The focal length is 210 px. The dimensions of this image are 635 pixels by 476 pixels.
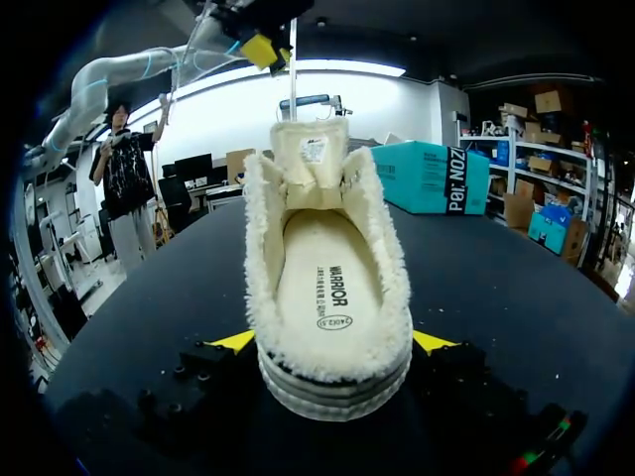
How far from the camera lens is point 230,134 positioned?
8.468 ft

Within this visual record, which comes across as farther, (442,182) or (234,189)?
(234,189)

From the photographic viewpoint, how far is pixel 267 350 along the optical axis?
0.206ft

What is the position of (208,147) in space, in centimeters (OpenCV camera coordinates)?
(-191.8, -168.1, 257.2)

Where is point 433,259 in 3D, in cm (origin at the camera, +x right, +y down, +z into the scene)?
(11.4, 0.6, 21.2)

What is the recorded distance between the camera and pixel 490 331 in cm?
10.6

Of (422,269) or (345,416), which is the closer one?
(345,416)

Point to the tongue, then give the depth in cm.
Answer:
(313, 149), 15.0 cm

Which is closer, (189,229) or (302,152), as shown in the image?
(302,152)

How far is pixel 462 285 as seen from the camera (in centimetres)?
16.2

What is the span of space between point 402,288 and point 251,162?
0.326ft

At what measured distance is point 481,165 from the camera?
0.352 m

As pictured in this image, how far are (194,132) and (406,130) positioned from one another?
362.0cm

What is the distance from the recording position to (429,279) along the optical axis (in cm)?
17.5

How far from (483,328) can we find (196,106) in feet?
13.069

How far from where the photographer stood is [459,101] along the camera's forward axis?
2.675 metres

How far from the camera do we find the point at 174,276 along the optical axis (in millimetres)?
188

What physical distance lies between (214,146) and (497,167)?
4.184 m

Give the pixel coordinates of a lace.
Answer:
(293, 69)
